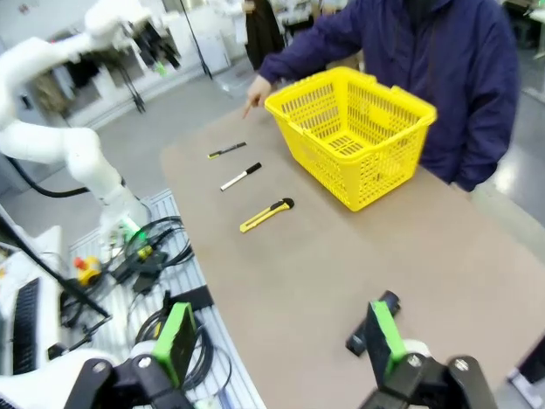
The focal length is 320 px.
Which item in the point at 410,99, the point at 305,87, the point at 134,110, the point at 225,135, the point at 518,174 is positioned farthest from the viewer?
the point at 134,110

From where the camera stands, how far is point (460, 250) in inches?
20.93

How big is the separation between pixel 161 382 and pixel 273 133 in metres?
0.992

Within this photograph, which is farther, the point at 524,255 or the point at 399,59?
the point at 399,59

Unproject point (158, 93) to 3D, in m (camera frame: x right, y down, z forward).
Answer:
(-1.521, -1.501, 3.925)

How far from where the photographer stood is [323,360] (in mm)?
499

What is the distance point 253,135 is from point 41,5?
12.070 ft

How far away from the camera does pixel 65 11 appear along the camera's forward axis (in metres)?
2.692

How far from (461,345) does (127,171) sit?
3101mm

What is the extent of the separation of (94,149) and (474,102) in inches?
38.29

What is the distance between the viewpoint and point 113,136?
12.055 feet

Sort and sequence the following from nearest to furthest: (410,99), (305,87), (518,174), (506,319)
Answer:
(506,319), (410,99), (305,87), (518,174)

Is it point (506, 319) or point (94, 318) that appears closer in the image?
point (506, 319)

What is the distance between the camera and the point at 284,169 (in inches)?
34.86

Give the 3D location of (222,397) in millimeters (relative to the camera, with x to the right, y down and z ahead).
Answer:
(-102, 394, 567)

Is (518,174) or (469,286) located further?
(518,174)

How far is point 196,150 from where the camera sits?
115.0 centimetres

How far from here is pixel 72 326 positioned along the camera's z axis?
76.4 cm

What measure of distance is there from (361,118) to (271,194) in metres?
0.311

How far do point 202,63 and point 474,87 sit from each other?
3.922 m

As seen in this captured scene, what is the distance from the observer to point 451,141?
0.644 meters

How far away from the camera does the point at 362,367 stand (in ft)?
1.529

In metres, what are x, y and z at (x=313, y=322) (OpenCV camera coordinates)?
(0.075, 0.216, 0.557)
